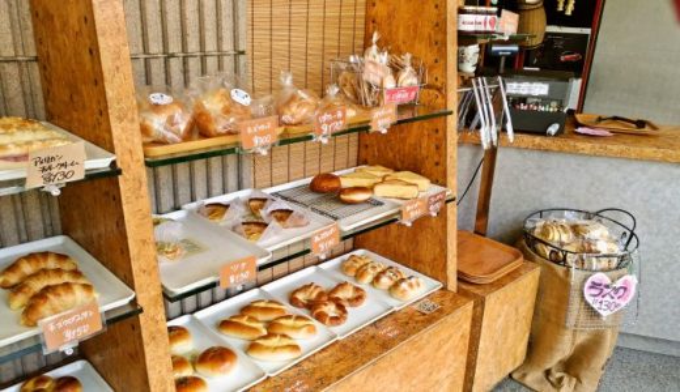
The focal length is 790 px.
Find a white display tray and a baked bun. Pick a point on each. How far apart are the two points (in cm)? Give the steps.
White display tray: pixel (284, 234), depth ≈ 190.3 cm
Baked bun: pixel (273, 348), depth ≈ 193.7 cm
Difference across the image ≈ 28.2 cm
Depth difference = 193.7 − 190.3 = 3.4 cm
Straight-line distance = √(difference across the image² + depth difference²) = √(28.2² + 3.4²) = 28.4 cm
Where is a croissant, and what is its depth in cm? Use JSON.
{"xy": [41, 284], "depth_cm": 156.6}
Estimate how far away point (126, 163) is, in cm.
148.1
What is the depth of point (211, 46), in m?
1.937
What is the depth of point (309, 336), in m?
2.025
